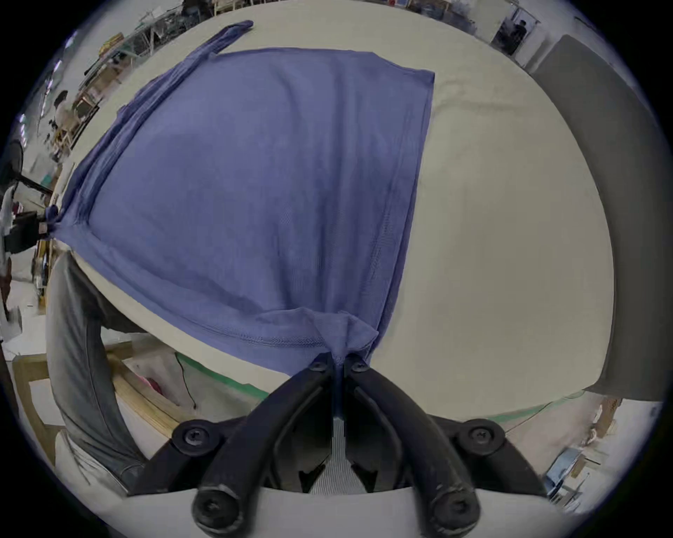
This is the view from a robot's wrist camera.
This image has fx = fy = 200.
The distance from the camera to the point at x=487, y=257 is 52.8 cm.
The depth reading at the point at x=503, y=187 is 53.0 cm.
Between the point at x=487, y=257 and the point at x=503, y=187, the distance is 30.3 cm.
